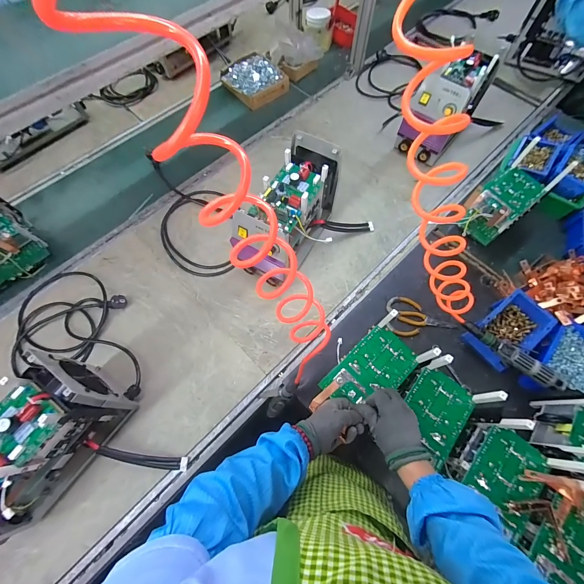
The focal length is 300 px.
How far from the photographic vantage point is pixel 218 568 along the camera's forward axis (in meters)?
0.243

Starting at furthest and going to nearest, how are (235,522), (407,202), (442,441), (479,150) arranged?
(479,150)
(407,202)
(442,441)
(235,522)

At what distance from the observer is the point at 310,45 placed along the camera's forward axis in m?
1.060

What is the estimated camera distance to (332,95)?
110.6 cm

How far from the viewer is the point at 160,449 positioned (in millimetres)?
671

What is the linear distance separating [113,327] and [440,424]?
79.5cm

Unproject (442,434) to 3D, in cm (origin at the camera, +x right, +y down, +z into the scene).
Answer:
(28.2, 26.7, 55.4)

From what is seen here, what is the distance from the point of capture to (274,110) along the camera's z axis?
3.562 ft

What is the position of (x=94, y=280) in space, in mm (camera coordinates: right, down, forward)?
(-543, -32, 810)

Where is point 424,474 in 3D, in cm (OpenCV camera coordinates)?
(19.8, 27.3, 44.0)

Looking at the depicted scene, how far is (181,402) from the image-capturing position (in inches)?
27.45

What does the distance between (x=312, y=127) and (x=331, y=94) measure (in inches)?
7.32

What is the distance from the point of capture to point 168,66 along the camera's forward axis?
44.15 inches

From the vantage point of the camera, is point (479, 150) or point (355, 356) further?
point (479, 150)

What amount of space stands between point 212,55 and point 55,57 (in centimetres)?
65.7

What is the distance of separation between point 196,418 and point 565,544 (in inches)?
27.97

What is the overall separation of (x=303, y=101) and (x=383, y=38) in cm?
57.6

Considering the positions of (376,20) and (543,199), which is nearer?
(543,199)

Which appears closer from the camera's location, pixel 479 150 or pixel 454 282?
pixel 454 282

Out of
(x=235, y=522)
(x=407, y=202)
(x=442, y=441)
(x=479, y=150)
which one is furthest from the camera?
(x=479, y=150)

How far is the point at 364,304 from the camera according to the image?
79.7cm

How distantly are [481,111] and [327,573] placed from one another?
1.437 metres

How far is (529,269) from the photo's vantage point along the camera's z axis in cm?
78.6
